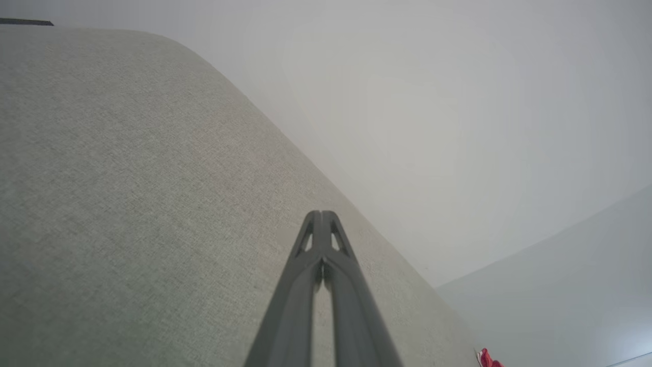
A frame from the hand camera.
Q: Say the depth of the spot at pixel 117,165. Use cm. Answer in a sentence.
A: The spot at pixel 117,165 appears at a camera distance of 18.7 centimeters.
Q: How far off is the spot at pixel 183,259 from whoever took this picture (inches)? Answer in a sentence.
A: Measured from the camera, the spot at pixel 183,259 is 7.2 inches away.
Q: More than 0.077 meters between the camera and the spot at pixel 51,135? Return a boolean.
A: true
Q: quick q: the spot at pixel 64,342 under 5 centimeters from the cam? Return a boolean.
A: false
